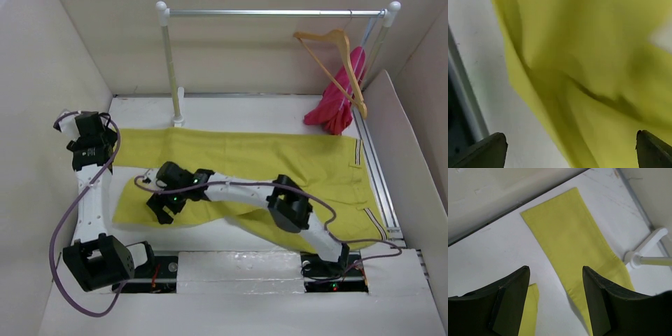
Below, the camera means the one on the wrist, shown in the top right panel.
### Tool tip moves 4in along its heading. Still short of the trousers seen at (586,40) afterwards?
no

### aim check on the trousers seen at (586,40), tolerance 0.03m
yes

